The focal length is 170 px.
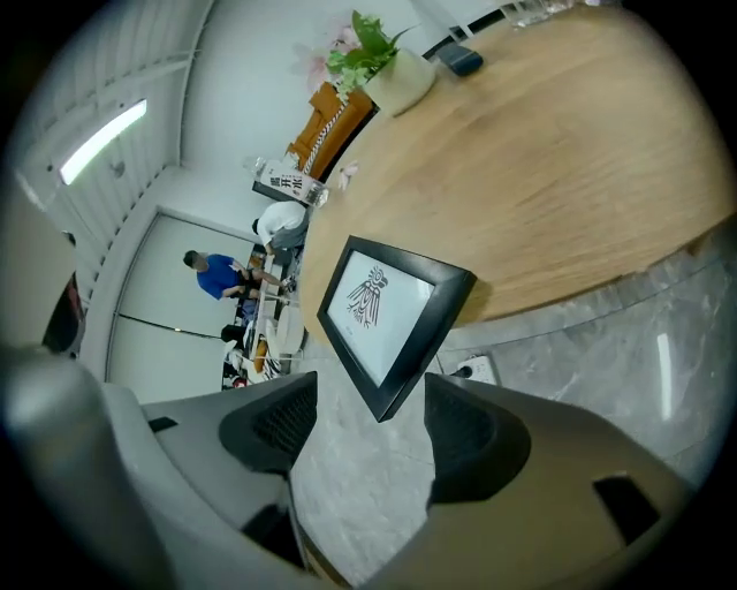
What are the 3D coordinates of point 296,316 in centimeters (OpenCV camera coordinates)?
(-62.7, 21.9, 144.0)

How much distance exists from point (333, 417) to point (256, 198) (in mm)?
3608

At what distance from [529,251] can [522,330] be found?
18.18 inches

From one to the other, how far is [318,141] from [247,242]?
2.019 meters

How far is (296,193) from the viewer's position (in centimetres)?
35.3

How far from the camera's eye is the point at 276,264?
2.730 meters

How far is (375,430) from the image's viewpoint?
0.658m

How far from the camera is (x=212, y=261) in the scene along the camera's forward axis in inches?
64.98

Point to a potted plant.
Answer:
(392, 69)

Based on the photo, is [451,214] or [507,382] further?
[507,382]

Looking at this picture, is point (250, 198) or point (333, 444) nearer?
point (333, 444)

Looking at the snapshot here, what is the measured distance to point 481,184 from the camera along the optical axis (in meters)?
0.104

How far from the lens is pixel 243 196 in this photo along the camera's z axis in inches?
100.61

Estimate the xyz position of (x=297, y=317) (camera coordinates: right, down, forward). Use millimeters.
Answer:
(-616, 229, 1441)

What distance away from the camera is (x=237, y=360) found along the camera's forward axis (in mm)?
1913

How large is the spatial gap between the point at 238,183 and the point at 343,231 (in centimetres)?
383.0

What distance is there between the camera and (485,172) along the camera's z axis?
0.336 feet

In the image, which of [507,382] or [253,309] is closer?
[507,382]
